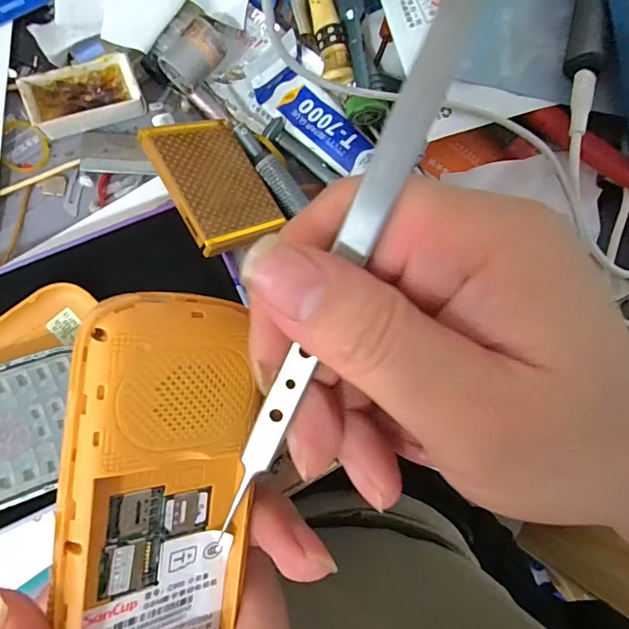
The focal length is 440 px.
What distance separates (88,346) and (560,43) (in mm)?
252

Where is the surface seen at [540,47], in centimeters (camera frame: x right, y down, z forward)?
(10.9, -13.0, 21.9)

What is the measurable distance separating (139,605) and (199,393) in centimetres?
6.1

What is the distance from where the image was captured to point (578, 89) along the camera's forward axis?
212 mm

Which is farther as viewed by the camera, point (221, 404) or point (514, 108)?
point (514, 108)

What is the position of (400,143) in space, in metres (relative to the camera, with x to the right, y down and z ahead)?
(0.019, -0.038, 0.097)

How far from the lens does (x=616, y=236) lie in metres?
0.241

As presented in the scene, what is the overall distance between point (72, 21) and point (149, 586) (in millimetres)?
217

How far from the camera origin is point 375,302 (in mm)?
95

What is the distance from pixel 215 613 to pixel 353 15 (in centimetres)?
24.7

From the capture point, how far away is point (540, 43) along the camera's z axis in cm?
21.9

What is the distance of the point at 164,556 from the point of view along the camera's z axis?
0.122 metres

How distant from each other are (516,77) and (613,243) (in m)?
0.102

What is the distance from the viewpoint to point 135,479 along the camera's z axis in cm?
11.3

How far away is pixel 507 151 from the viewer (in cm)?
22.4

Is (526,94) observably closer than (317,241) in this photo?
No

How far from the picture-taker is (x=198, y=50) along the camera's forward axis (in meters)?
0.183

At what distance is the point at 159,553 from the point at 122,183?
158mm

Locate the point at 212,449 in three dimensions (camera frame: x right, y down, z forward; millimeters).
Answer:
(-28, 37, 119)

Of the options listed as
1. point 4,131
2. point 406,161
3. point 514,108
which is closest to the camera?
point 406,161

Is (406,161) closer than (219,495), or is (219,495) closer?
(406,161)

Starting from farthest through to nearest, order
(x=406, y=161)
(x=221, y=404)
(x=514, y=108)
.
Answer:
1. (x=514, y=108)
2. (x=221, y=404)
3. (x=406, y=161)

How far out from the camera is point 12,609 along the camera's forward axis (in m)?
0.092
